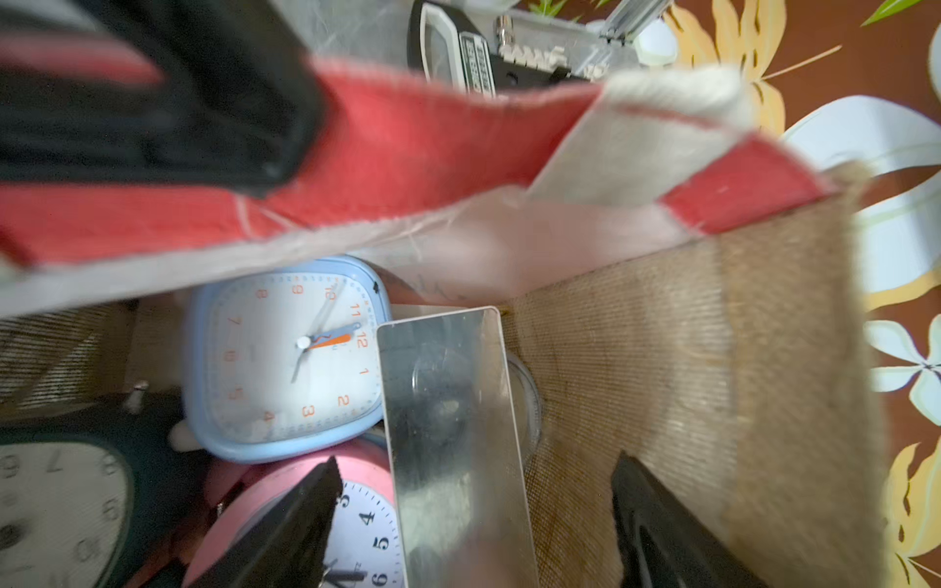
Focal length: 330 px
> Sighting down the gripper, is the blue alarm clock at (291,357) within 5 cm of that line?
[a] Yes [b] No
b
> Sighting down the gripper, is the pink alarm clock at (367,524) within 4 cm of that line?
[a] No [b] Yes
a
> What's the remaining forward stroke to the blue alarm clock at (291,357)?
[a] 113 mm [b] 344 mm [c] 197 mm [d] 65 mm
d
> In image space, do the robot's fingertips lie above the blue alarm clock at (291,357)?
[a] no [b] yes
a
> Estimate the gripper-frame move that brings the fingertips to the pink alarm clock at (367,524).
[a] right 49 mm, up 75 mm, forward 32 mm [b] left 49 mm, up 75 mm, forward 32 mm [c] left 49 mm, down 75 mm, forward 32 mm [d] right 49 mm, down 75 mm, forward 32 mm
c
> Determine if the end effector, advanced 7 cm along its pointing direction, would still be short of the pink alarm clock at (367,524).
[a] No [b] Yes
a
